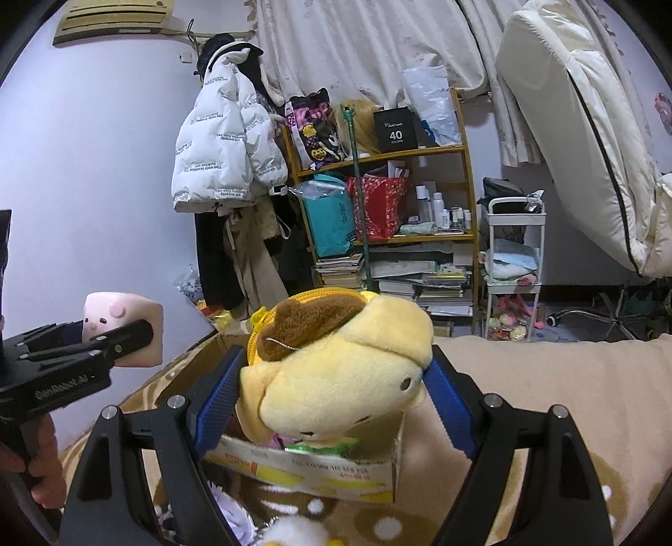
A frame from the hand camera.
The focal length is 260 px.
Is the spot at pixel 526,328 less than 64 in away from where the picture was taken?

yep

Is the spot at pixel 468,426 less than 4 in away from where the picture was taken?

yep

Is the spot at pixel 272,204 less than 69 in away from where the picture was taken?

yep

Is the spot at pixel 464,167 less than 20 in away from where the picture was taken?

nope

